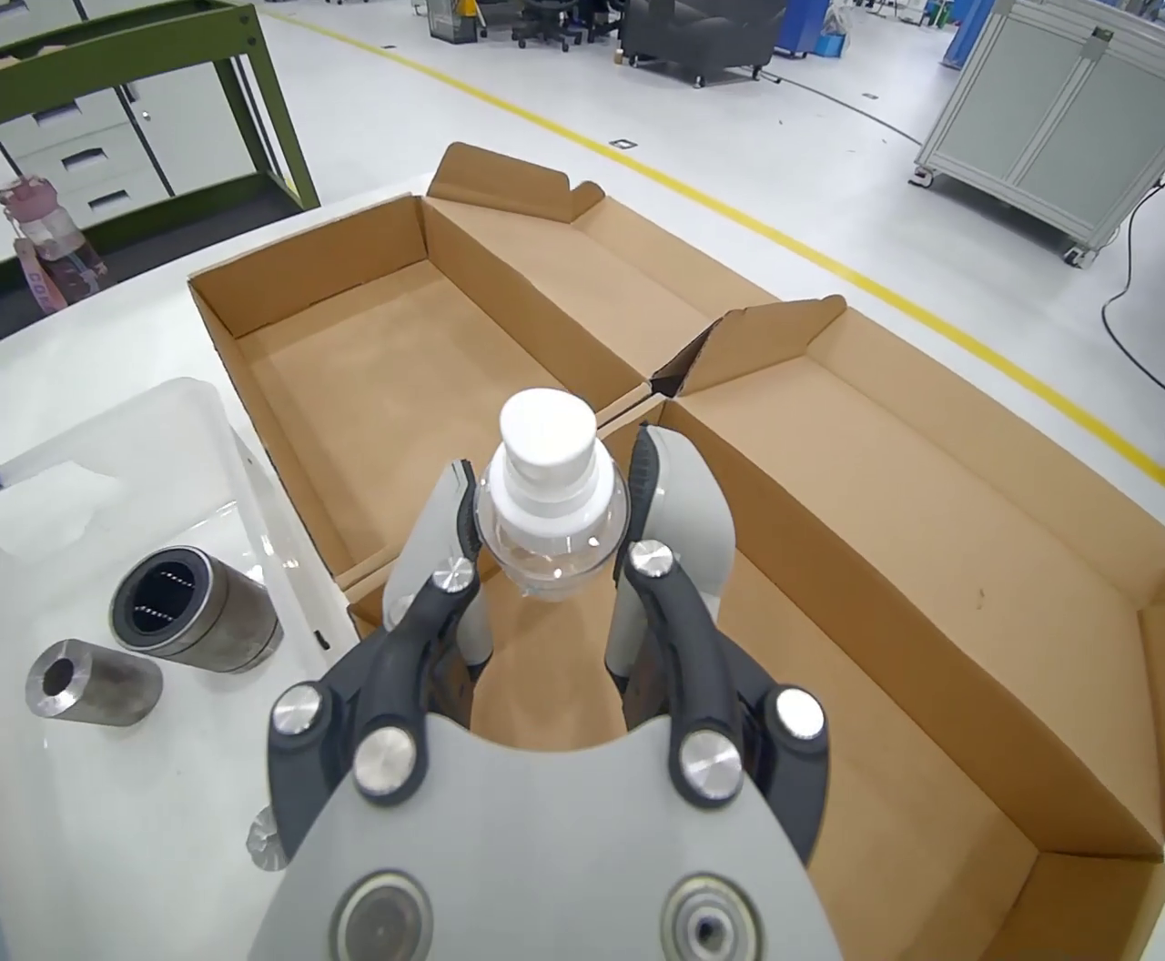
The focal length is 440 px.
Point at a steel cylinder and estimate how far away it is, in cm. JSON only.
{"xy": [95, 679], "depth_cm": 19.9}
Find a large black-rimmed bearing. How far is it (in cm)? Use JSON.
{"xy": [192, 629], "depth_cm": 19.5}
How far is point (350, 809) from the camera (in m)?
0.053
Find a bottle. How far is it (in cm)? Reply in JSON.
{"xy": [552, 491], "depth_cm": 8.7}
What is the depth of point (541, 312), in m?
0.339
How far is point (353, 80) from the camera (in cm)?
267.5
